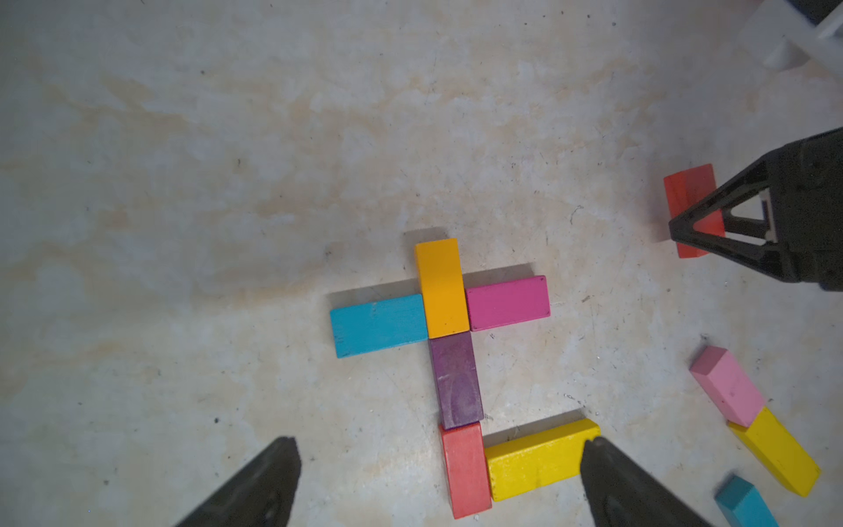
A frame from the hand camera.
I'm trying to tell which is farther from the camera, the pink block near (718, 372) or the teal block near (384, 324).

It's the pink block.

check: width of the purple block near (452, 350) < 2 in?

Yes.

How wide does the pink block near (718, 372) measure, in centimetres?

Probably around 3.4 cm.

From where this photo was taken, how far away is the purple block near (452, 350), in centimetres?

The depth is 19.8 cm.

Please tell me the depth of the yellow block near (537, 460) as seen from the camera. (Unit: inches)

Roughly 8.2 in from the viewpoint.

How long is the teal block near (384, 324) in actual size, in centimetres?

It comes to about 5.8 cm.

